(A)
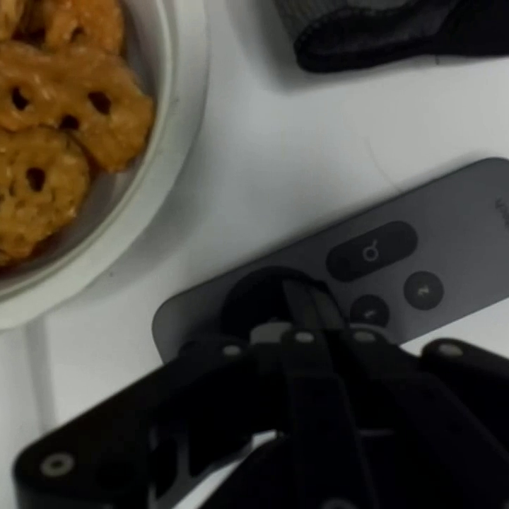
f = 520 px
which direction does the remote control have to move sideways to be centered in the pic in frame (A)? left
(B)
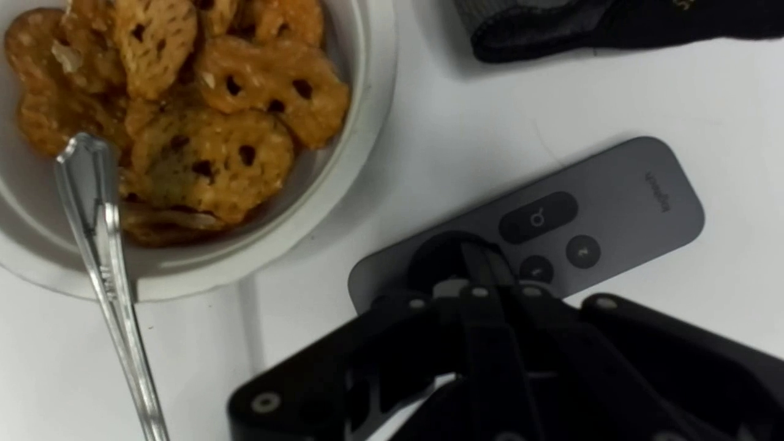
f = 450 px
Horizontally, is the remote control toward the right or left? right
